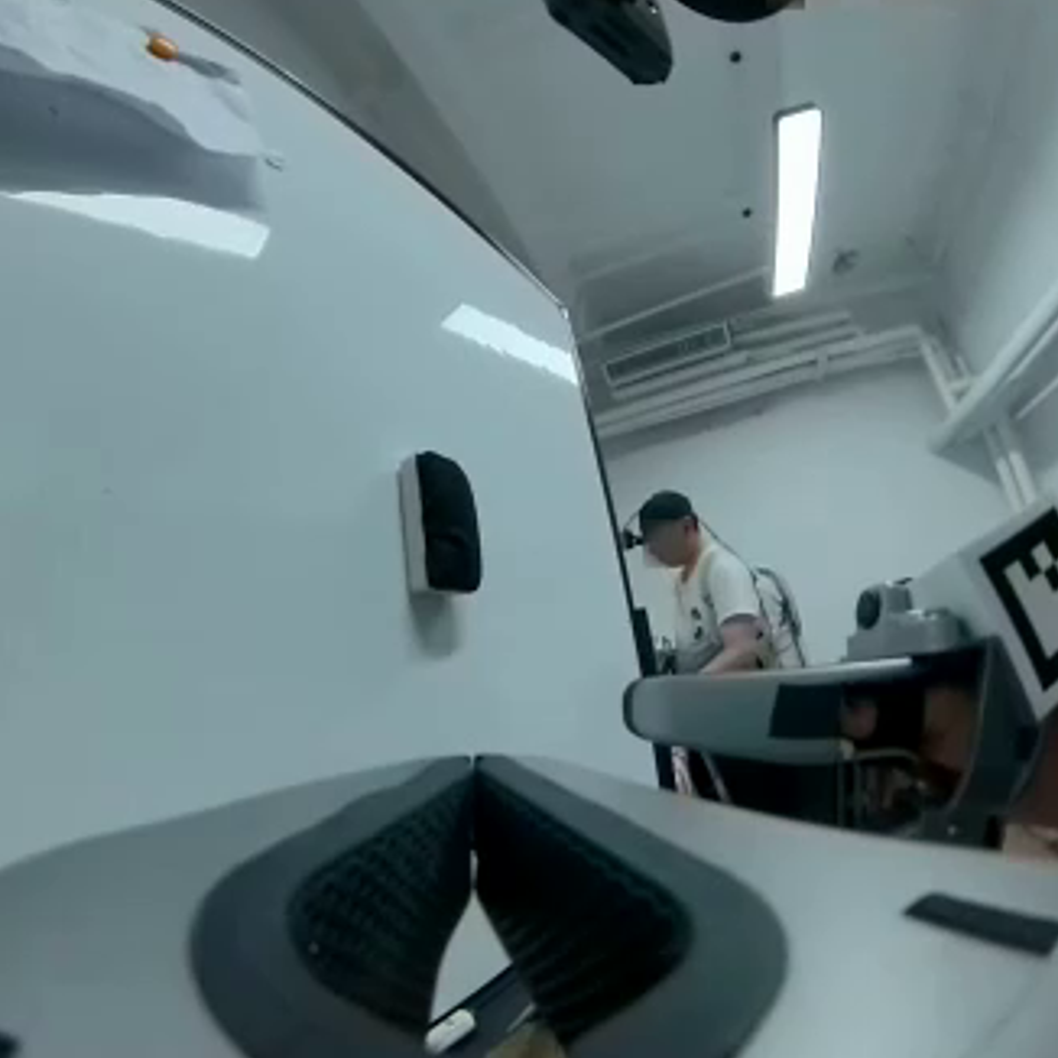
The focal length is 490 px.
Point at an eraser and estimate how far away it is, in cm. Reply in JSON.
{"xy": [449, 524], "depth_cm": 37.8}
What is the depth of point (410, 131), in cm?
210.6
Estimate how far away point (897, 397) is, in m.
3.033
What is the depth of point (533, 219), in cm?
273.3
